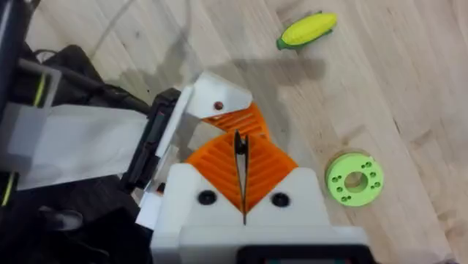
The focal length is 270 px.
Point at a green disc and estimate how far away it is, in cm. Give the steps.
Pixel: (353, 164)
Edges: (335, 160), (374, 199)
Size in pixels = √((374 − 335)² + (199 − 160)²) = 55 px
Physical size ≈ 9.2 cm
Distance = focal length × physical size / size in pixels = 270 × 9.2 / 55 = 45.2 cm
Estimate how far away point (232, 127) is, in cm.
25.8
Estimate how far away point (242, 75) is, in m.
0.421
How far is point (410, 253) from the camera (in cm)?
47.9
